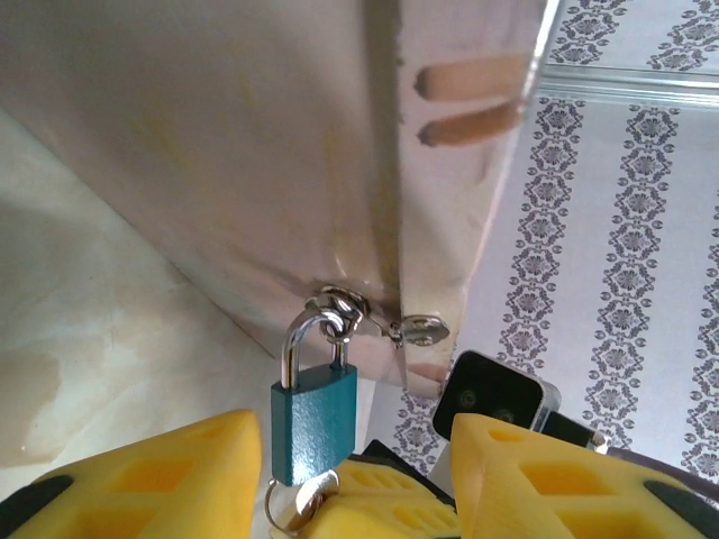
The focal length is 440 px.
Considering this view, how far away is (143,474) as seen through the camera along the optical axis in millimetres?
71

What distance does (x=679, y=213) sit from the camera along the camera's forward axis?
0.654 m

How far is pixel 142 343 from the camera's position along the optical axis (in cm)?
12.4

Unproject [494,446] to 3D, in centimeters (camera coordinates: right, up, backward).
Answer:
(2.4, -2.9, -7.4)

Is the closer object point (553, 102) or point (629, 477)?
point (629, 477)

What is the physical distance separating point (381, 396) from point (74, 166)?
0.659 m

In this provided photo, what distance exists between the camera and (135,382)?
0.124 metres

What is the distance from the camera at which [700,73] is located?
641 millimetres

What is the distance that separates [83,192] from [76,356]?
0.125 ft

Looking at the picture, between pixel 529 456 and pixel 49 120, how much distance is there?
100 mm

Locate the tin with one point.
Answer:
(225, 168)

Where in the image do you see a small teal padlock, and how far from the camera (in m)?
(314,421), 0.108 m

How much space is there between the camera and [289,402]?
0.335 feet

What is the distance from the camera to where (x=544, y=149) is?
2.312 ft

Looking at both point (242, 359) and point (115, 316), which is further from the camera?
point (242, 359)

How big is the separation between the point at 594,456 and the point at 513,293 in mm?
653

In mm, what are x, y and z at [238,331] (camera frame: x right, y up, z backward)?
(-47, -24, -183)

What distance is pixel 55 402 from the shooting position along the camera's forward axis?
98mm

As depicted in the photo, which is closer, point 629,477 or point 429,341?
point 629,477
